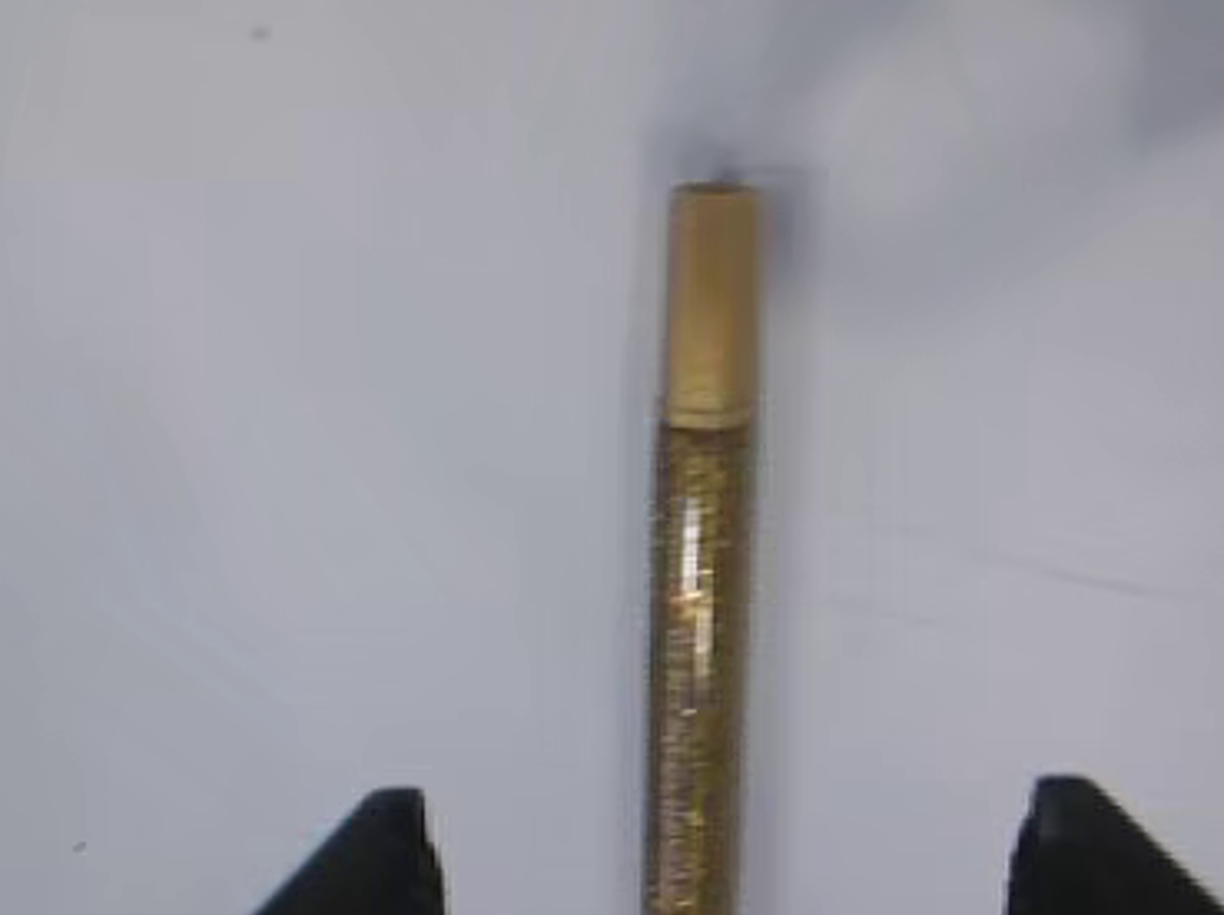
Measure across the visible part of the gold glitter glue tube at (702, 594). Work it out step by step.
Real span ~ 1.4 cm
Edges: (652, 592), (748, 596)
Apparent span = sqrt((748 - 652)**2 + (596 - 592)**2) = 96 px
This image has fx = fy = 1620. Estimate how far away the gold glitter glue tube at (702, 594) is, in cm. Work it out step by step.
Distance = focal length * real span / apparent span = 1620 * 1.4 / 96 = 23.6 cm
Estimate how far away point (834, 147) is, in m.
0.22
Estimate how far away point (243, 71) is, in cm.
24.0
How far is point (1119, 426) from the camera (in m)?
0.22
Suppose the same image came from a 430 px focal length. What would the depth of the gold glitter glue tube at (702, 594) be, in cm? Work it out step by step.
Distance = focal length * real span / apparent span = 430 * 1.4 / 96 = 6.3 cm
